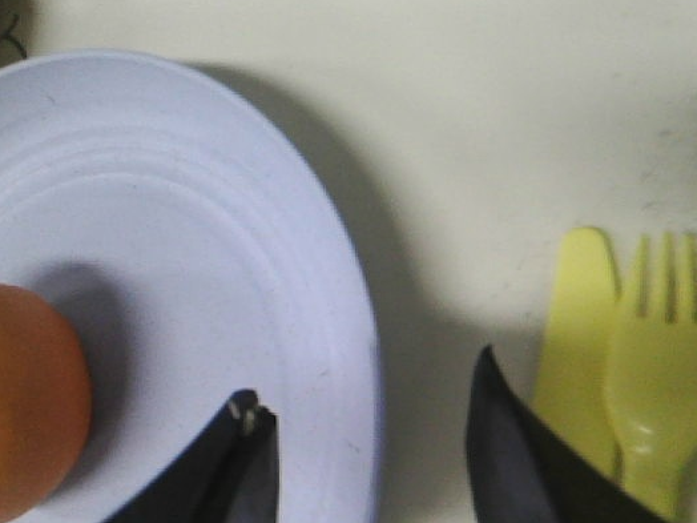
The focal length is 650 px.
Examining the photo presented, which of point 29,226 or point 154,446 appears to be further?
point 29,226

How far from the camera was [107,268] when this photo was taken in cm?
21.8

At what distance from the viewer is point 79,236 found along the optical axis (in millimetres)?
225

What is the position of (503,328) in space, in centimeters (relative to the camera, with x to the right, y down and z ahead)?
(4.0, 1.7, 16.8)

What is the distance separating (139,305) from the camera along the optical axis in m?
0.210

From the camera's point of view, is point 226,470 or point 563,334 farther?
point 563,334

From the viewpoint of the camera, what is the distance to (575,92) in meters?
0.171

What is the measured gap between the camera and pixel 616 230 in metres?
0.161

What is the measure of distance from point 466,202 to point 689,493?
0.280 ft

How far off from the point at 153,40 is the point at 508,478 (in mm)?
196

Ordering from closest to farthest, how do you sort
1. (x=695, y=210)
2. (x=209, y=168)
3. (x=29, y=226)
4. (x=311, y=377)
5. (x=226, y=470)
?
(x=226, y=470), (x=695, y=210), (x=311, y=377), (x=209, y=168), (x=29, y=226)

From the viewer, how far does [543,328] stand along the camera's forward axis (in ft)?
0.537

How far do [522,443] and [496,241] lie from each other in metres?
0.089

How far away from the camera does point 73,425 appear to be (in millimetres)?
191

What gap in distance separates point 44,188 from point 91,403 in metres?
0.081

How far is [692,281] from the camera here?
0.491 ft

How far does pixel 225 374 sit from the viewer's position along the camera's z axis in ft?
0.639

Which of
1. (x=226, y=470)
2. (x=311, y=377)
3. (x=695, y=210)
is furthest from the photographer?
(x=311, y=377)

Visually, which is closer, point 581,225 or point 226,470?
point 226,470

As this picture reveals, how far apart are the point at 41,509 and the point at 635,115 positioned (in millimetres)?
210

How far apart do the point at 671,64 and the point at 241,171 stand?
0.403 feet

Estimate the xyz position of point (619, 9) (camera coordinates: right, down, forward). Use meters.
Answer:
(0.070, -0.065, 0.170)

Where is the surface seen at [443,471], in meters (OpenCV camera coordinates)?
(0.024, 0.053, 0.167)
